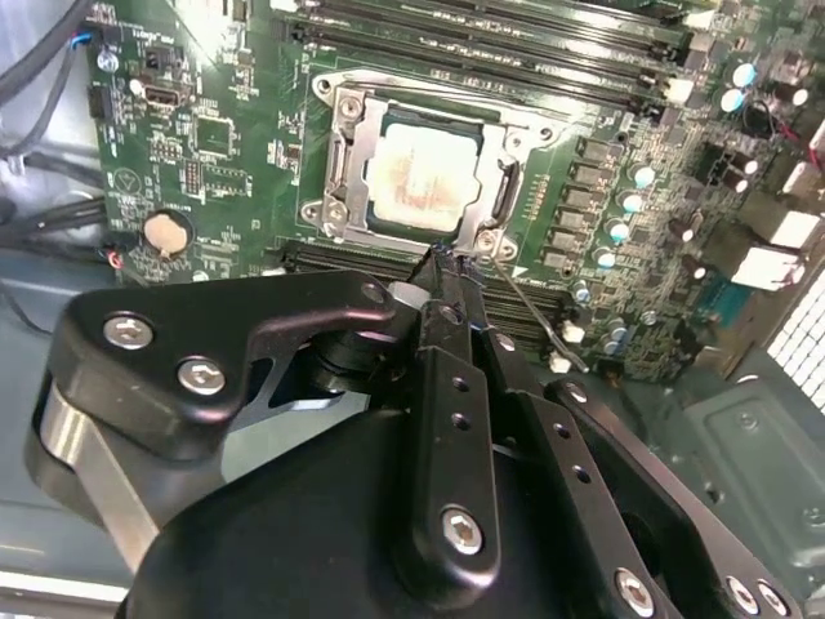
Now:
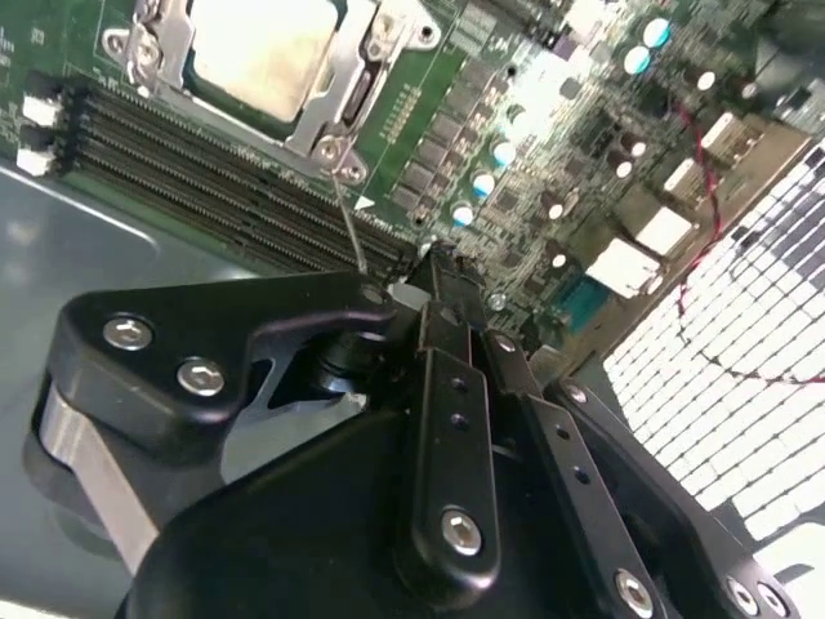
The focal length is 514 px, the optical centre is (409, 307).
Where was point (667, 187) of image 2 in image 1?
[785, 190]
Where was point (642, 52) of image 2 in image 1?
[735, 93]
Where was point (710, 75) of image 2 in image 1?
[803, 92]
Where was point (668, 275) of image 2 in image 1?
[810, 263]
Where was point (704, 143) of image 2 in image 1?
[812, 145]
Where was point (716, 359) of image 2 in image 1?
out of view
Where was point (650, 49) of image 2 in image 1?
[742, 88]
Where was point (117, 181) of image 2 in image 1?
hidden
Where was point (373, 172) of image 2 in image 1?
[522, 245]
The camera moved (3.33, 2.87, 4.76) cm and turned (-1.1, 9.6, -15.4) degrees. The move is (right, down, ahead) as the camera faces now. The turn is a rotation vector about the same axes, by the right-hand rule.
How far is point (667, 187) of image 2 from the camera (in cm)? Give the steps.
Match in image 1: (785, 190)
Lens distortion: small
With the camera's turn undone = (785, 190) rotated by (1.1, -9.6, 15.4) degrees = (684, 275)
Parallax in y = 275 - 187 = 88 px
Pixels from centre = 275 - 307 = -32 px
Depth = (focal length × move down - pixels from centre × move ahead) / parallax = (514 × 2.87 - (-32) × 4.76) / 88 = (1475.18 - (-152.32)) / 88 = 1627.5 / 88 = 18.5 cm
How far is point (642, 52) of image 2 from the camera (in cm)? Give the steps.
Match in image 1: (735, 93)
Lens distortion: small
With the camera's turn undone = (735, 93) rotated by (1.1, -9.6, 15.4) degrees = (668, 177)
Parallax in y = 177 - 52 = 125 px
Pixels from centre = 177 - 307 = -130 px
Depth = (focal length × move down - pixels from centre × move ahead) / parallax = (514 × 2.87 - (-130) × 4.76) / 125 = (1475.18 - (-618.8)) / 125 = 2093.98 / 125 = 16.8 cm
